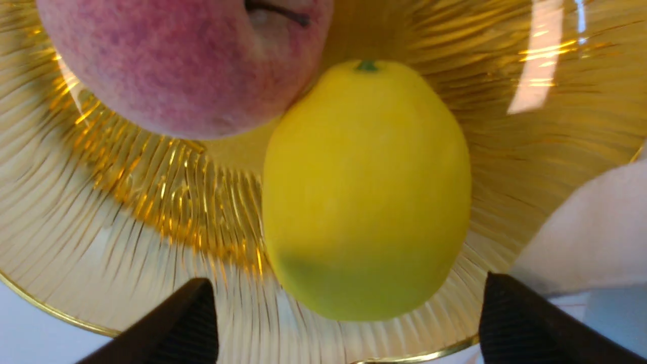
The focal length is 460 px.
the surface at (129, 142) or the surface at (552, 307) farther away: The surface at (129, 142).
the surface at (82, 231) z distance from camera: 17 cm.
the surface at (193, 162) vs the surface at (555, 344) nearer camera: The surface at (555, 344).
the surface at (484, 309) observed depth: 11 cm.
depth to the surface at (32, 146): 16 cm.
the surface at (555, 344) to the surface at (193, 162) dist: 12 cm.
